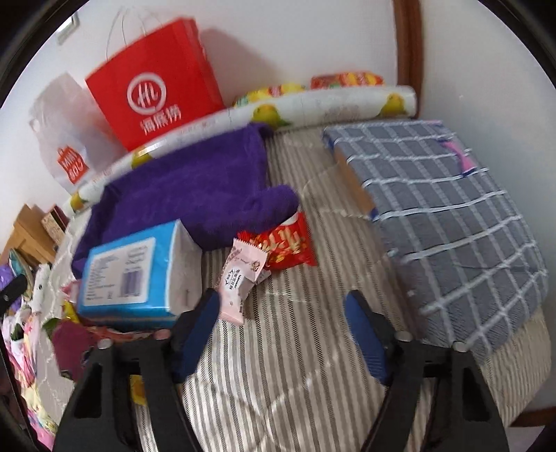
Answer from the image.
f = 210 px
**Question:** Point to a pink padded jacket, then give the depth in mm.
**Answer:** I don't see any pink padded jacket in this image.

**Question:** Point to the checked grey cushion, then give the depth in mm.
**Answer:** x=441, y=216, 170 mm

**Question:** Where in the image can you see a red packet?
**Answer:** x=288, y=243

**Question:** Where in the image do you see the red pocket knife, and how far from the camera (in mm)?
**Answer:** I can't find the red pocket knife in this picture.

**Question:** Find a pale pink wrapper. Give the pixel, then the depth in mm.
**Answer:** x=243, y=275, 178 mm

